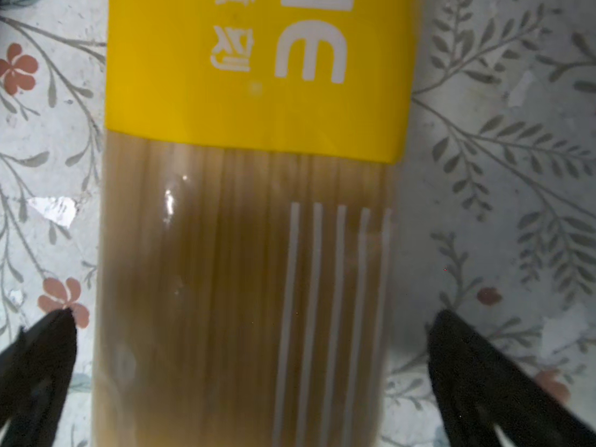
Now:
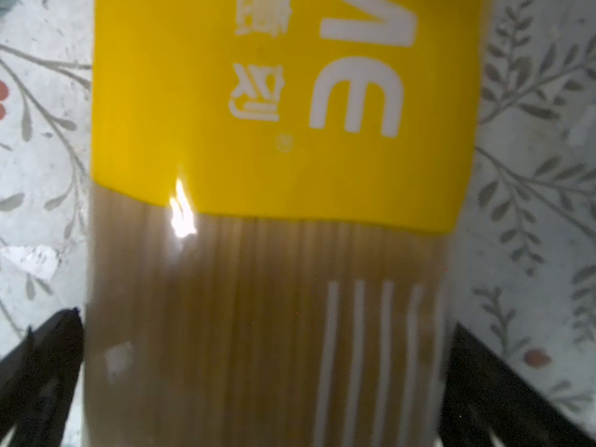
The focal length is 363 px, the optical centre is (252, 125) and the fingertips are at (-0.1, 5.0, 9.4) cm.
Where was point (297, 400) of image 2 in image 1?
[269, 301]
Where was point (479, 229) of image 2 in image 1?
[434, 180]
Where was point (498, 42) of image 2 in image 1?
[444, 18]
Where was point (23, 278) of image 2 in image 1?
[46, 225]
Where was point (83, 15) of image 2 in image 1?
[99, 2]
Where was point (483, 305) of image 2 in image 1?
[440, 248]
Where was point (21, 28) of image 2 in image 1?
[49, 13]
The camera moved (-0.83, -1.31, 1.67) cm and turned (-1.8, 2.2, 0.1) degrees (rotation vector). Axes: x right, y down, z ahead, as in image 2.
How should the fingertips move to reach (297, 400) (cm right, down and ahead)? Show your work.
Same point in image 1: (269, 301)
Lens distortion: small
Corrected for the turn = (269, 301) rotated by (1.8, -2.2, -0.1) degrees = (255, 287)
Shift in y = 287 - 400 = -113 px
Pixels from centre = 287 - 125 = 162 px
Depth = (focal length · move down - pixels from centre · move ahead) / shift = (363 · (-1.31) - 162 · 1.67) / (-113) = (-475.53 - 270.54) / (-113) = -746.07 / (-113) = 6.6 cm
Right of the camera ≈ 0.8 cm
Down from the camera ≈ 4.7 cm
From the fingertips = (right, down, depth) - fingertips = (0.8, 4.7, 6.6) - (-0.1, 5.0, 9.4) = (0.9, -0.3, -2.8) cm
Between the fingers? maybe
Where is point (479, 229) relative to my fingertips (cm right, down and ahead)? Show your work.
Same point in image 1: (434, 180)
Lens distortion: small
Corrected for the turn = (434, 180) rotated by (1.8, -2.2, -0.1) degrees = (416, 167)
Shift in x = 416 - 479 = -63 px
Pixels from centre = 416 - 252 = 164 px
Depth = (focal length · move right - pixels from centre · move ahead) / shift = (363 · (-0.83) - 164 · 1.67) / (-63) = (-301.29 - 273.88) / (-63) = -575.17 / (-63) = 9.1 cm
Right of the camera = (x - centre x) · depth / focal length = (479 - 252) · 9.1 / 363 = 5.7 cm
Down from the camera = (y - centre y) · depth / focal length = (229 - 125) · 9.1 / 363 = 2.6 cm
From the fingertips = (right, down, depth) - fingertips = (5.7, 2.6, 9.1) - (-0.1, 5.0, 9.4) = (5.8, -2.4, -0.3) cm
Between the fingers? no
